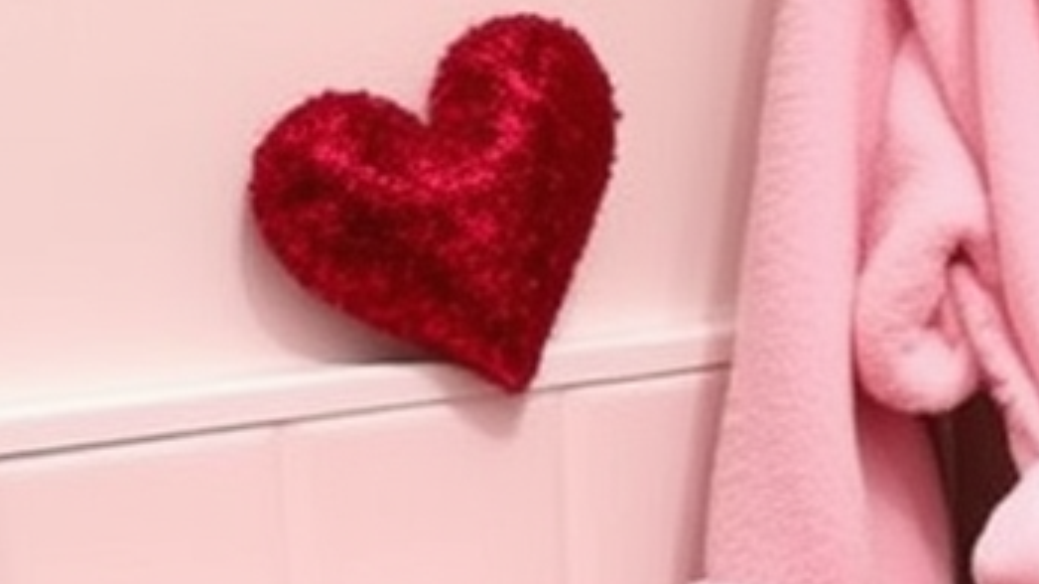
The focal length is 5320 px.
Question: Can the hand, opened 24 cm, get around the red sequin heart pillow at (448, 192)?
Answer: yep

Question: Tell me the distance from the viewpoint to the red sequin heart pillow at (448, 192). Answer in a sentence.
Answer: The red sequin heart pillow at (448, 192) lies at roughly 1.659 m from the camera.

